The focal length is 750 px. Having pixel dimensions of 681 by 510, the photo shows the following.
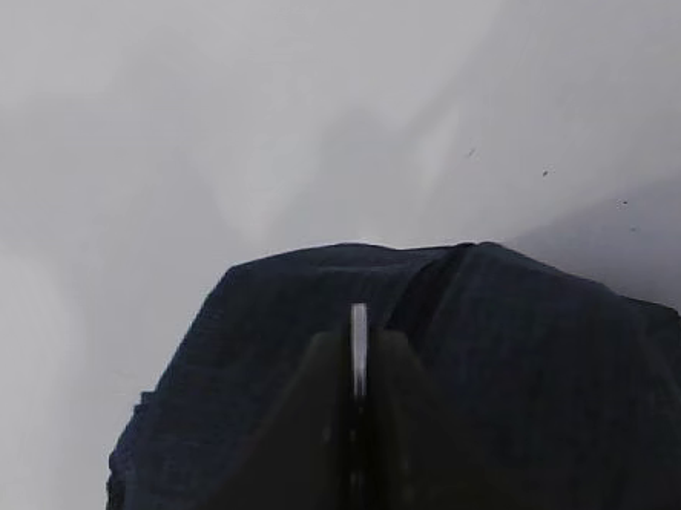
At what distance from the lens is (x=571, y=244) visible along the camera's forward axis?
0.33 meters

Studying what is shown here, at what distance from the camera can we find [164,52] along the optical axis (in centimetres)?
44.2

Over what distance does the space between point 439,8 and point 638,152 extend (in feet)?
0.40

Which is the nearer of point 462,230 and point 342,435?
point 342,435

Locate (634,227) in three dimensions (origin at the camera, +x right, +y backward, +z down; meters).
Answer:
(0.127, -0.323, -0.012)

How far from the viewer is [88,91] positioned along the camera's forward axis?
460mm

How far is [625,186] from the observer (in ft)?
1.07

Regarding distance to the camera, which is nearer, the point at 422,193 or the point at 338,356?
the point at 338,356

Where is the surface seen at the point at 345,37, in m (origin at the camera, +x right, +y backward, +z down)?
(0.003, -0.394, -0.115)

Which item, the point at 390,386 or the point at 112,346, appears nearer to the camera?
the point at 390,386

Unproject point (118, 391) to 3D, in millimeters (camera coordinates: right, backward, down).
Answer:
(-122, -424, 75)

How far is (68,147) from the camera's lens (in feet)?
1.51

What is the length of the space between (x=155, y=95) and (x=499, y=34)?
202 millimetres

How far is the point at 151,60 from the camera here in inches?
17.54

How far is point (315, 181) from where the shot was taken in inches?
15.43

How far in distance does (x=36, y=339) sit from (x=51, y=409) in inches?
1.68

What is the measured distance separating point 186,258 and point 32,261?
11.1 cm

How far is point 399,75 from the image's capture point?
37.9 centimetres

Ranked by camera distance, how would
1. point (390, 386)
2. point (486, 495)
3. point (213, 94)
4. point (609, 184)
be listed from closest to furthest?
point (486, 495) < point (390, 386) < point (609, 184) < point (213, 94)

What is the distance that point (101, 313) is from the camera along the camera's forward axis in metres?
0.43

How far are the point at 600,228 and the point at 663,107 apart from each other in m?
0.06

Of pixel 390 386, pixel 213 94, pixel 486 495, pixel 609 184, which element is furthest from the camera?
pixel 213 94

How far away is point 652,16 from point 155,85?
27.1 centimetres
